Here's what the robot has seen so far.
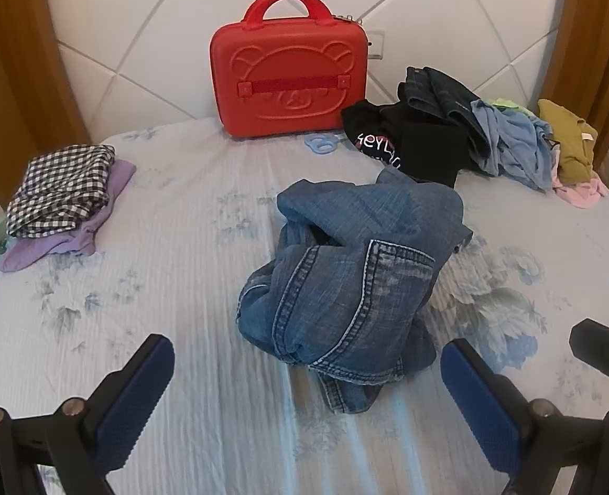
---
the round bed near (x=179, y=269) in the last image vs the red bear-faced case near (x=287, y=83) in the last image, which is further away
red bear-faced case

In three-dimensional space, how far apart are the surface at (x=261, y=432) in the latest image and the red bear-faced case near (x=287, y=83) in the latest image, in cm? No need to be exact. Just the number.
55

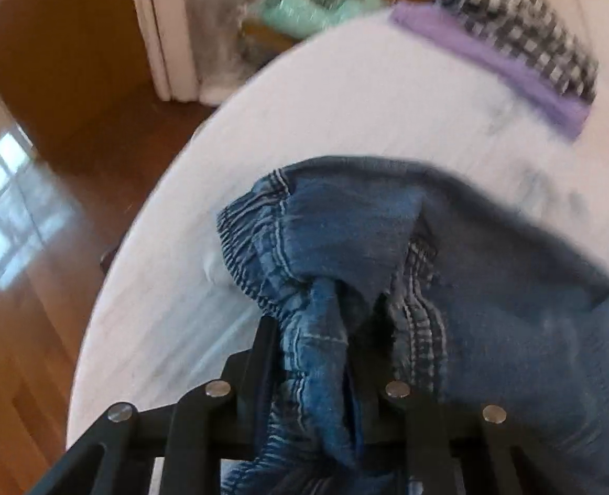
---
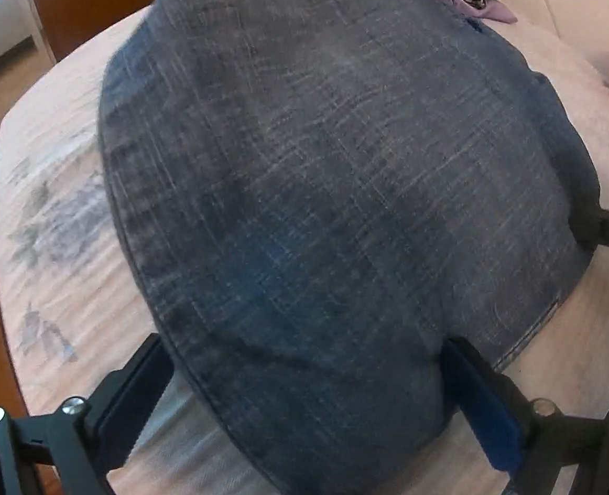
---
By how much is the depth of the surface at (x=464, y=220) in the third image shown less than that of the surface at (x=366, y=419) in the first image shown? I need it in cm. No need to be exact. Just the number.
20

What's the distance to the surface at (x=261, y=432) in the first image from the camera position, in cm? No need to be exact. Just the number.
30

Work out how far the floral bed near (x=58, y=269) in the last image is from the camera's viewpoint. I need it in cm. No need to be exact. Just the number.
12

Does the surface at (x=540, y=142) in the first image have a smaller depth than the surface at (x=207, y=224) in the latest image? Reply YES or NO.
NO

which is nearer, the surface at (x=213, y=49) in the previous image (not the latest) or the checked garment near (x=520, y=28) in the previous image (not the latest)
checked garment near (x=520, y=28) in the previous image (not the latest)

